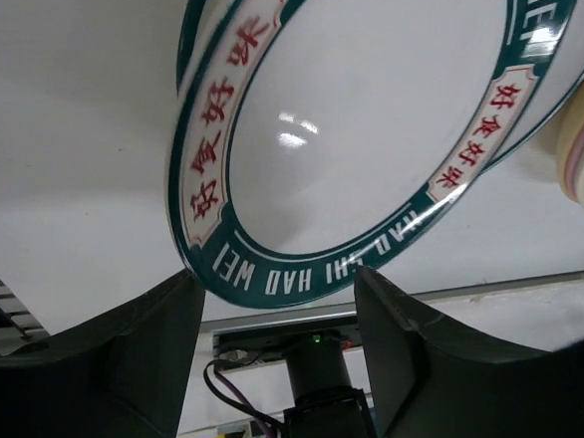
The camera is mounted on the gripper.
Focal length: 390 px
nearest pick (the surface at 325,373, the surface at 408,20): surface at 408,20
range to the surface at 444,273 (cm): 37.2
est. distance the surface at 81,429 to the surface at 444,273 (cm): 35.8
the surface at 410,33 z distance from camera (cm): 15.9
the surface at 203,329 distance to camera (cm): 35.6
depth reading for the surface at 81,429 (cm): 6.5
